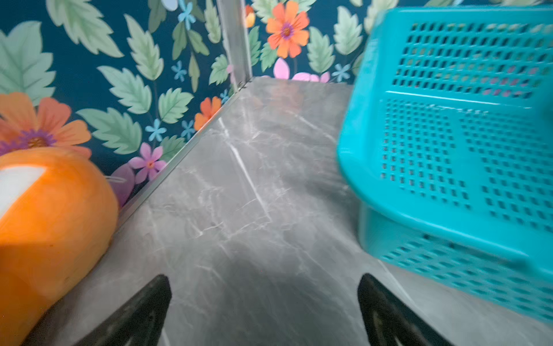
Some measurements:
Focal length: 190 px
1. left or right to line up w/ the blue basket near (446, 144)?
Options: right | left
right
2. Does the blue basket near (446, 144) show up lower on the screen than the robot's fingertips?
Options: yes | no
no
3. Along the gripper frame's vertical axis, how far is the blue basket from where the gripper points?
Up 1.1 centimetres
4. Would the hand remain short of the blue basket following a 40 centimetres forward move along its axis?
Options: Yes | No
No
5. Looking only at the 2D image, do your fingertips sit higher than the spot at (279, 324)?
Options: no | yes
yes
